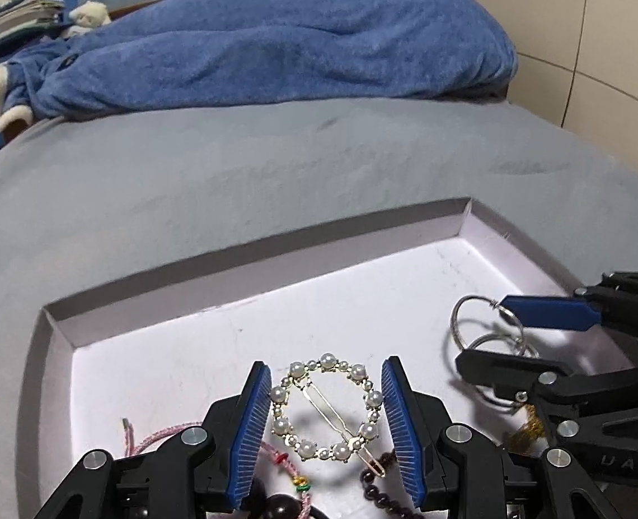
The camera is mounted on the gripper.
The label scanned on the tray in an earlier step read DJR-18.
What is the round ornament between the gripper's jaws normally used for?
Holding or decorating hair
Tell me the distance between the round pearl hair clip @ x=328, y=408 and the shallow white tray @ x=149, y=364. Report lengths in inches. A rough figure will do. Number only.
4
Looking at this photo, what's the depth of the bed @ x=216, y=167, in inches? A rough figure will do. Number only.
14
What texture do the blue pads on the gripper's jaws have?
Fine raised ridges
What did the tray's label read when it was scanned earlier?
DJR-18
Tell me which of the blue blanket @ x=272, y=50 and the shallow white tray @ x=149, y=364 is more distant from the lens.
blue blanket
How much is the distance from the point at x=432, y=272 to the blue blanket @ x=272, y=50, in inches? A rough figure will do. Number only.
28
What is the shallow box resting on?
It is resting on a surface covered in plain grey fabric.
